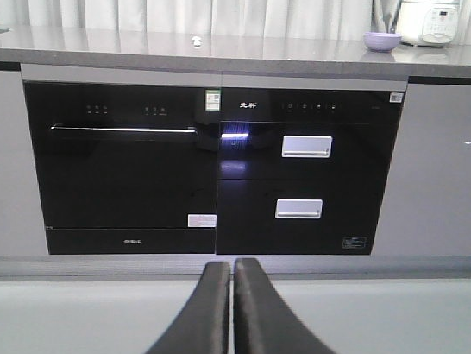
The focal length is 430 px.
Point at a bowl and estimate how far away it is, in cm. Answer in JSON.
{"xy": [381, 42], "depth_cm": 150.1}
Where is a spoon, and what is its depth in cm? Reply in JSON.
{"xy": [194, 41], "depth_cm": 156.4}
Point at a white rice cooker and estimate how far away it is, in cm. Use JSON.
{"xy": [428, 22], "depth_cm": 168.9}
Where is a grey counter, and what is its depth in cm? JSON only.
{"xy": [117, 57], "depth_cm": 126.4}
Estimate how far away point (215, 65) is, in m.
1.29
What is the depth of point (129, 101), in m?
1.33
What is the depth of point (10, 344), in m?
1.30
